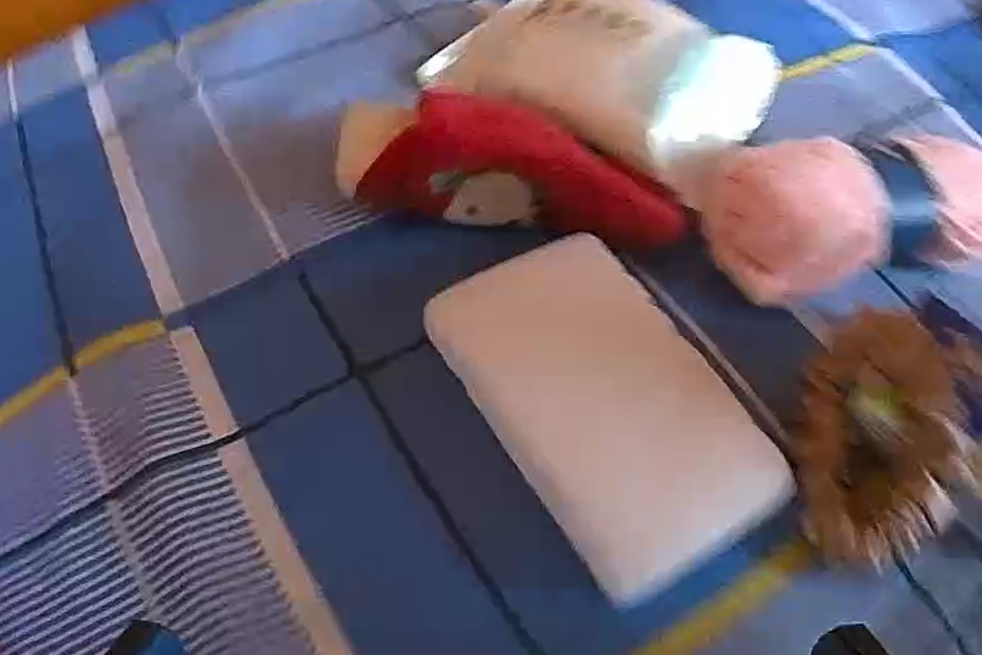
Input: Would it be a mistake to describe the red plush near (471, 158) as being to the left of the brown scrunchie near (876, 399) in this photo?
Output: no
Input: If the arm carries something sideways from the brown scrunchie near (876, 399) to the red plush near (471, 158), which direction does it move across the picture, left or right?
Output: left
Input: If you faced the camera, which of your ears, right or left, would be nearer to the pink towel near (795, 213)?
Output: left
